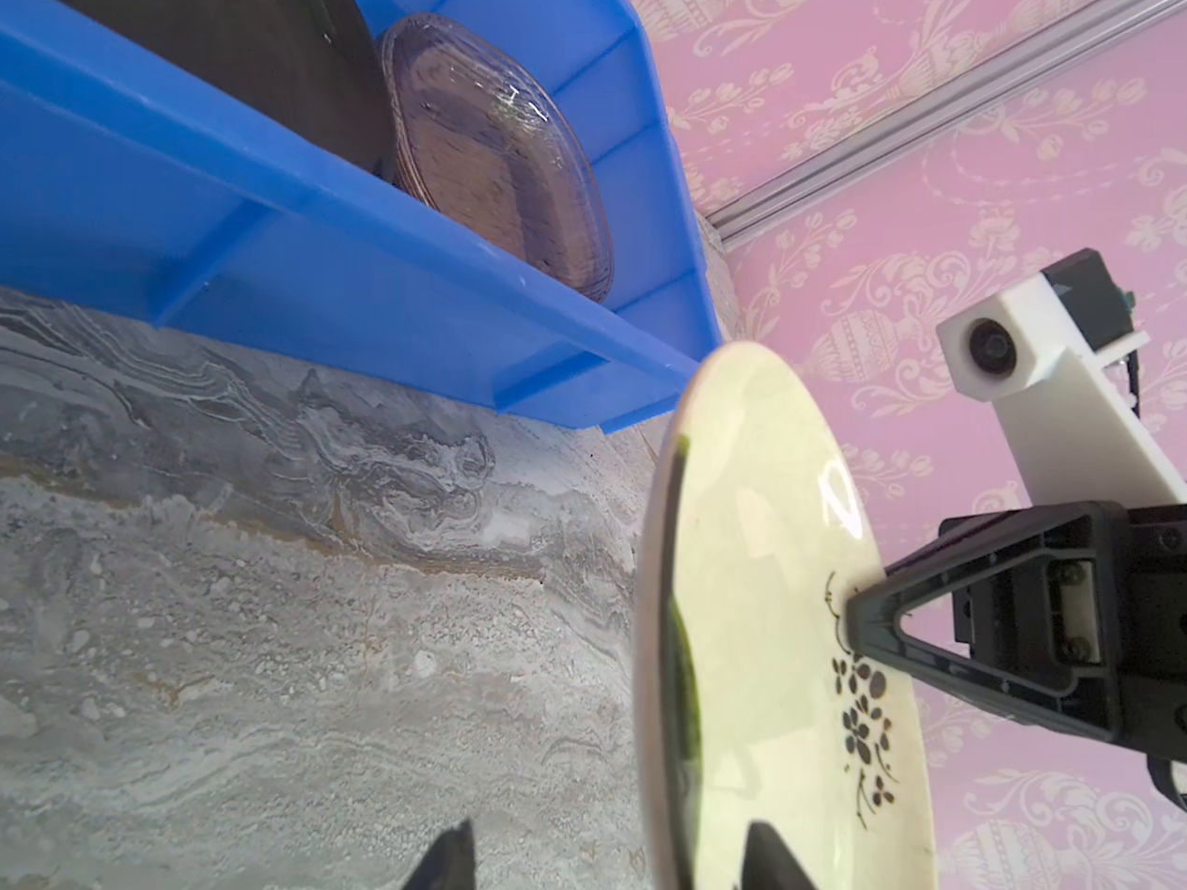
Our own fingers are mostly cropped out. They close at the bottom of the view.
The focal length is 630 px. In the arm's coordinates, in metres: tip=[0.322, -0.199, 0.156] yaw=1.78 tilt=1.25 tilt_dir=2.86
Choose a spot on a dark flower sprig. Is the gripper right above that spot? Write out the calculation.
Dark flower sprig: pixel (866, 715)
Spot straight below the gripper: (608, 855)
Offset right in the image ≈ 0.130 m
Offset up in the image ≈ 0.041 m
Image right, in the arm's axes = (cos(yaw), sin(yaw)) = (cos(1.78), sin(1.78)) = (-0.208, 0.978)
Image up, in the arm's axes = (-sin(yaw), cos(yaw)) = (-0.978, -0.208)
Move = offset right × image right + offset up × image up = 0.130 × (-0.208, 0.978) + 0.041 × (-0.978, -0.208) = (-0.067, 0.119) m
Target = tip + move = (0.322, -0.199) + (-0.067, 0.119) = (0.255, -0.080) m
Length of the move = √((-0.067)² + 0.119²) = 0.137 m
Lined up (within 0.02 m)? 0.137 ≥ 0.02, so no
